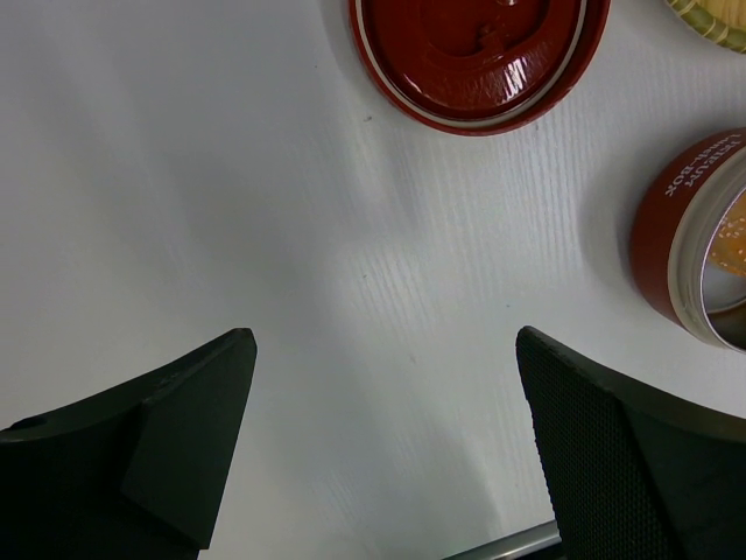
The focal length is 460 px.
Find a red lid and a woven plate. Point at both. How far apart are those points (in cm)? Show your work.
Red lid: pixel (466, 58), depth: about 21.1 cm
Woven plate: pixel (722, 21), depth: about 20.8 cm
Gap in the image plane: about 11.8 cm
Depth gap = 21.1 - 20.8 = 0.3 cm
Total distance = sqrt(gap in the image plane^2 + depth gap^2) = sqrt(11.8^2 + 0.3^2) = 11.8 cm
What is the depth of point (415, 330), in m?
0.26
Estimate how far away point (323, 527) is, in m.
0.30
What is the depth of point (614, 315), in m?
0.28
